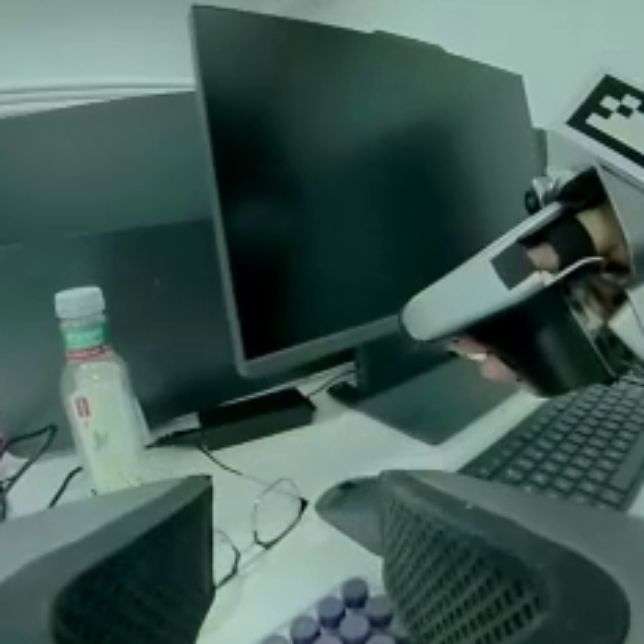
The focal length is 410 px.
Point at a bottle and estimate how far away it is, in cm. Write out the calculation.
Pixel: (106, 421)
Opposite edges: (63, 400), (129, 378)
Size in pixels = √((129 - 63)² + (400 - 378)²) = 70 px
True size ≈ 6.0 cm
Depth = focal length × true size / size in pixels = 410 × 6.0 / 70 = 35.1 cm
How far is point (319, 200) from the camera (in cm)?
37.4
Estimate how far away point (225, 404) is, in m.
0.513
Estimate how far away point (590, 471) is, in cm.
28.2
